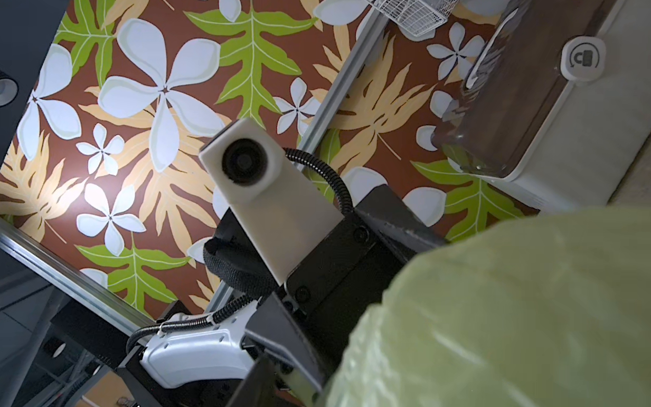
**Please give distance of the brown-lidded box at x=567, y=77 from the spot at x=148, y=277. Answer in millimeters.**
807 millimeters

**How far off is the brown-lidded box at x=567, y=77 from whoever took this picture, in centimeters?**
43.2 centimeters

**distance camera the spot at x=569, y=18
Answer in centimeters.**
43.5 centimeters

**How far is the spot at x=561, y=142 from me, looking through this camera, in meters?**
0.451 meters

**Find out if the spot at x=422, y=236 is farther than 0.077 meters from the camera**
yes

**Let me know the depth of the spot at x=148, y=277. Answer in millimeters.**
764 millimeters

